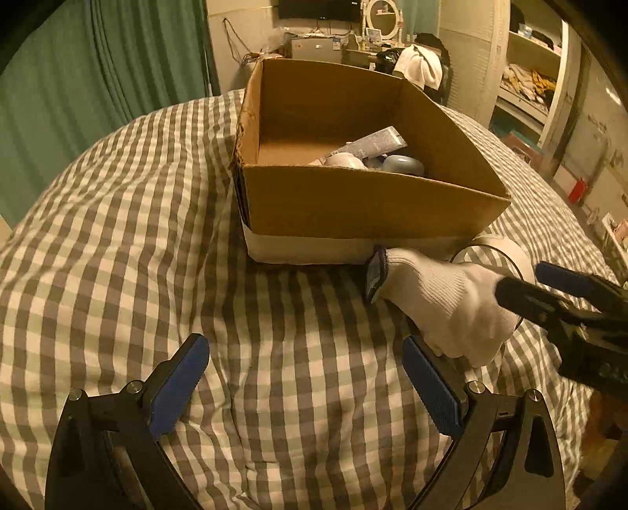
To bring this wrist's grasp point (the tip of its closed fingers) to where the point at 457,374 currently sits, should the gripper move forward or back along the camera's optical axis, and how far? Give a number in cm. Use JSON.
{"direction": "back", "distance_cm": 5.7}

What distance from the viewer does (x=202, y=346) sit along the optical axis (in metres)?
0.101

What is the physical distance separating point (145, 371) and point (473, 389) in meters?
0.160

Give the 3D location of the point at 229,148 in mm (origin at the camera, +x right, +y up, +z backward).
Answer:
(-87, 140, -247)

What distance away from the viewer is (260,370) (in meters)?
0.147

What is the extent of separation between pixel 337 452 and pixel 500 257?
0.829 ft

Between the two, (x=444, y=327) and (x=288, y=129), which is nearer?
(x=444, y=327)

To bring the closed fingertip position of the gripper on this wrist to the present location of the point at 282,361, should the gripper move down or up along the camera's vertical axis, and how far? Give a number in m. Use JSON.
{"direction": "down", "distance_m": 0.026}

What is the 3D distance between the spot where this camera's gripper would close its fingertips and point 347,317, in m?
0.050

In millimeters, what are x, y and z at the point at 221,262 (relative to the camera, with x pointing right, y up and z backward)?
(-63, 5, -176)

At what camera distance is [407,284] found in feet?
0.447

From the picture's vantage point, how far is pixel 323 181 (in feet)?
0.349

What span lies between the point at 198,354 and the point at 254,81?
0.714 ft

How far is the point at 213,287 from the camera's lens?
16.4 centimetres

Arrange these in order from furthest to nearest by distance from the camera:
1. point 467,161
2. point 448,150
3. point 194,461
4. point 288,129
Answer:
1. point 288,129
2. point 448,150
3. point 467,161
4. point 194,461

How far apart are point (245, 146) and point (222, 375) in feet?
0.476

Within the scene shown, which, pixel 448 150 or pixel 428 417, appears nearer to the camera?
pixel 428 417

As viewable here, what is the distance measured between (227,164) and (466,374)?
0.299m

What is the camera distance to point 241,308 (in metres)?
0.165

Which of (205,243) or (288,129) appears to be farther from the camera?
(288,129)

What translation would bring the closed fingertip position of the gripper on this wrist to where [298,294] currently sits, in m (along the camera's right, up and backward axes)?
(-0.004, 0.015, -0.048)

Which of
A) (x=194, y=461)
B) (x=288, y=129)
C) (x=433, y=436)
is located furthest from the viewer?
(x=288, y=129)

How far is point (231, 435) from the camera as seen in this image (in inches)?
5.14

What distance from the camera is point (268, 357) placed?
152 mm

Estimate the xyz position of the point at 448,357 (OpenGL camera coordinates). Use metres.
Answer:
(0.112, -0.069, -0.155)

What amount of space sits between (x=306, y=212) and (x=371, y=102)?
24.0 cm

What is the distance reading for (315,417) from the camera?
133 millimetres
